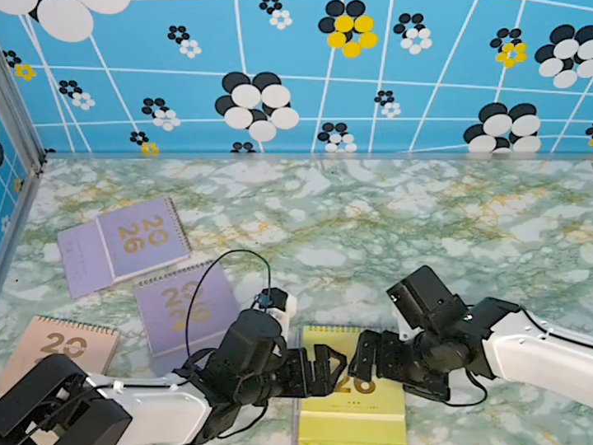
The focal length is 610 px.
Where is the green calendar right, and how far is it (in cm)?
(361, 426), 87.1 cm
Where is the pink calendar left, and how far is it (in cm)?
(91, 346), 95.8 cm
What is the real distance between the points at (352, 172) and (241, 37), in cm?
34.5
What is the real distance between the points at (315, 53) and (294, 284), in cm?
41.5
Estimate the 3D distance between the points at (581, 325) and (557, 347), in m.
0.48
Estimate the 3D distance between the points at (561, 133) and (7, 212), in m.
1.11
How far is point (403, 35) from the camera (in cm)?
105.8
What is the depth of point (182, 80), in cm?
113.3
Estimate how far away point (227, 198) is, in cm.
116.6
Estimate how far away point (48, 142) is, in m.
1.25
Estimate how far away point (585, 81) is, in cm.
113.5
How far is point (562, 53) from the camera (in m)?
1.09
